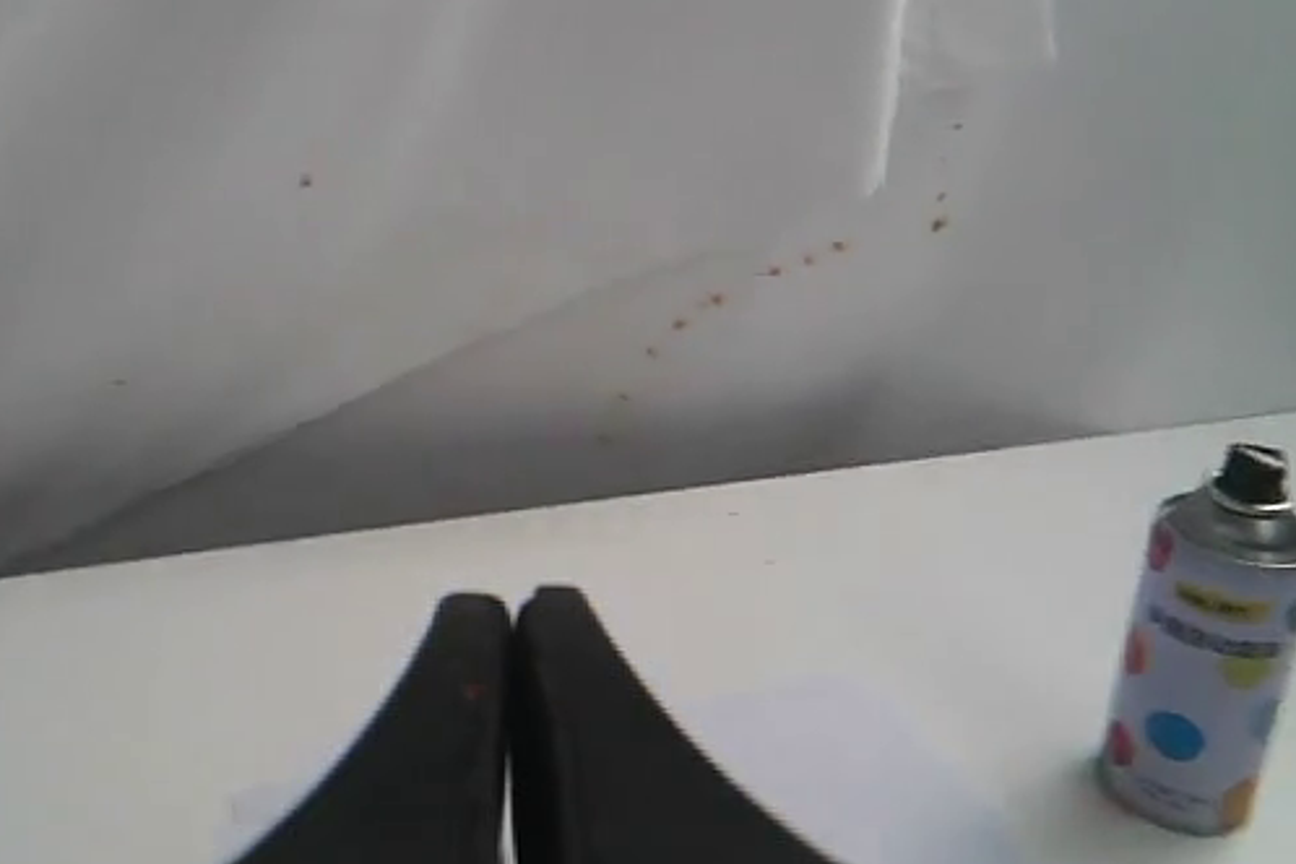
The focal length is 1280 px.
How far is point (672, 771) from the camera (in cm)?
8.4
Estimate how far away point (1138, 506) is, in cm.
78.6
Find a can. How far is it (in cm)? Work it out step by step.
Location: (1224, 594)
Opposite edges: (1165, 827), (1261, 446)
Size in the image = √((1261 - 1165)² + (827 - 446)²) = 393 px
Actual size ≈ 16.5 cm
Distance = focal length · actual size / size in the image = 1280 · 16.5 / 393 = 53.7 cm
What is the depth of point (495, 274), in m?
0.776
